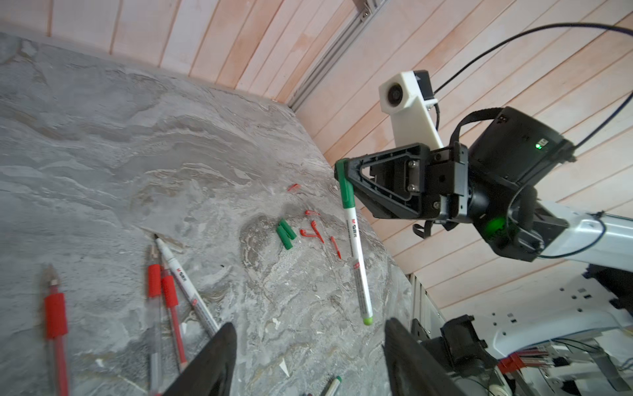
From the look of it, the green cap seen at (x=345, y=186) is 18.1 cm from the camera.
The depth of the spot at pixel (x=202, y=68) is 48.4 cm.
The spot at pixel (x=456, y=252) appears at a camera distance of 70.7 cm.
From the look of it, the spot at pixel (x=119, y=81) is 32.2 cm from the camera.
The camera sees the spot at pixel (x=558, y=213) at a depth of 27.7 cm.
The distance between the lens and the spot at pixel (x=365, y=186) is 18.1 cm.
